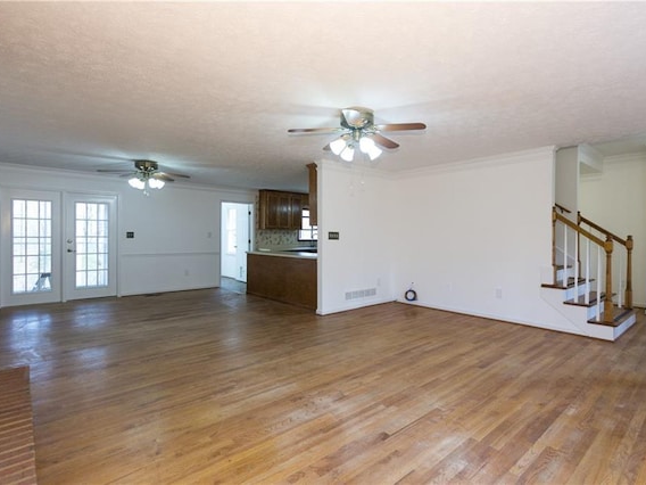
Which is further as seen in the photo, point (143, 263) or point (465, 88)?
point (143, 263)

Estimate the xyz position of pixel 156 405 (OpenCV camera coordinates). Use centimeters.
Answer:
(-121, 119, 253)

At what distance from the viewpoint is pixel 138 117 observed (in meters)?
3.35

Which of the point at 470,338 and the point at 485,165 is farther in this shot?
the point at 485,165

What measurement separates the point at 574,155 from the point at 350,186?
3.21 m

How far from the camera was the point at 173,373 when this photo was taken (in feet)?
10.2

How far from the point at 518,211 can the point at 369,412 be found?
3677 mm

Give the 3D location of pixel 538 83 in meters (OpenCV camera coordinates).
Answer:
(1.60, -1.17, 2.44)

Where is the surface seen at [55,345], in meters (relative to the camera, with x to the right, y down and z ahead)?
(-2.95, 1.14, 3.90)

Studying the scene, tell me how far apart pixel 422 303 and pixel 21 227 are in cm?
697

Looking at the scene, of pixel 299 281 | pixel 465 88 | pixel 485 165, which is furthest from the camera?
pixel 299 281

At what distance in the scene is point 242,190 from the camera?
8.47 meters

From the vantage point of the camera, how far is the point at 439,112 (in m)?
3.05

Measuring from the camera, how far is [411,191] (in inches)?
235

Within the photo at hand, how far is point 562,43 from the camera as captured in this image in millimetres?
1923

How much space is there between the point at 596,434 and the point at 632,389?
96 cm

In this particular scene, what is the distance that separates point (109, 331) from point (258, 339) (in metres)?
1.98

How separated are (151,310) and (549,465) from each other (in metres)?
5.61

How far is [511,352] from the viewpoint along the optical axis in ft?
11.5

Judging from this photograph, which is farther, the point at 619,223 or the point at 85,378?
the point at 619,223

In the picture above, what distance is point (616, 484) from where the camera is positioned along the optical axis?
164 cm

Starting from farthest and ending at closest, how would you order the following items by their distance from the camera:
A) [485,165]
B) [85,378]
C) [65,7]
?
[485,165] → [85,378] → [65,7]

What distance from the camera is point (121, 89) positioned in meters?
2.69
